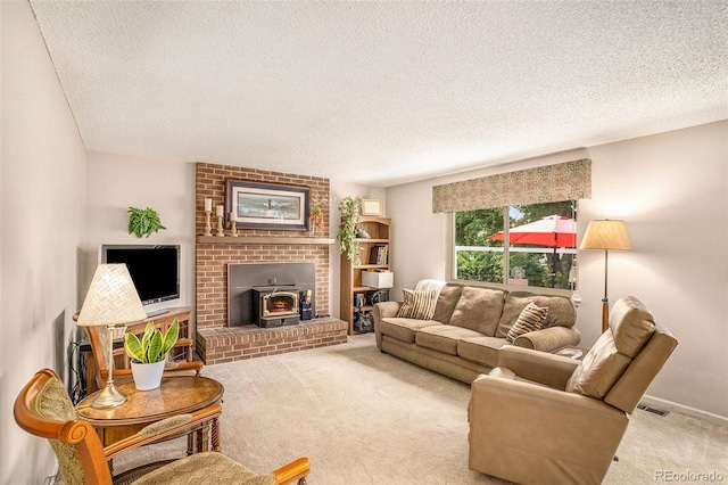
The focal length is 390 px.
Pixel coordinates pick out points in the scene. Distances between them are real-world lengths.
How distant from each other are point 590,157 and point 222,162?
13.7 ft

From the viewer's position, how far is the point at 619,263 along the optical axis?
3725 mm

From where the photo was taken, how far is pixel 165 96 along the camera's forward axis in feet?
8.86

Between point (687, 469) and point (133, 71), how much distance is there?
4.15 meters

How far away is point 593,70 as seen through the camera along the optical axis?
7.38ft

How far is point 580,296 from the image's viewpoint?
4.02 metres

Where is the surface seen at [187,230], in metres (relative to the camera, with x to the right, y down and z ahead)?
(-2.22, -0.15, 4.87)

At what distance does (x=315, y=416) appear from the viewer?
310cm

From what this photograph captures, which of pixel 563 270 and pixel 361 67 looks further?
pixel 563 270

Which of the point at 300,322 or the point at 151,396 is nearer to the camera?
the point at 151,396

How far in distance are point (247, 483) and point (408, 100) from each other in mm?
2397

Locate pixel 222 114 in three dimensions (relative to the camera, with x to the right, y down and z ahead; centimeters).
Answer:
(-111, -101, 305)

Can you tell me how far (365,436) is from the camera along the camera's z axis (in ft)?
9.06

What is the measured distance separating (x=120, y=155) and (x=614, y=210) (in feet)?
17.5

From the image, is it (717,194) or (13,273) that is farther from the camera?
(717,194)

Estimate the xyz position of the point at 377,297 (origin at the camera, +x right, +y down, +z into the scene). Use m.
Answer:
(0.21, 0.88, 6.16)

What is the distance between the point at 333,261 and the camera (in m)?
6.07

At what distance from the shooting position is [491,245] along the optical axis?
504 cm

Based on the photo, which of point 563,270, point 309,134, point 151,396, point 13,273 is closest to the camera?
point 13,273

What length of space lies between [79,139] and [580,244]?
16.3 ft

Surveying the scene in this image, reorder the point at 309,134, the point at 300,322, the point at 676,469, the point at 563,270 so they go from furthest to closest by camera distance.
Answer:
the point at 300,322, the point at 563,270, the point at 309,134, the point at 676,469

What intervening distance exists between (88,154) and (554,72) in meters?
4.64

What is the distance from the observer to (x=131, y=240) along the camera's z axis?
14.8 feet
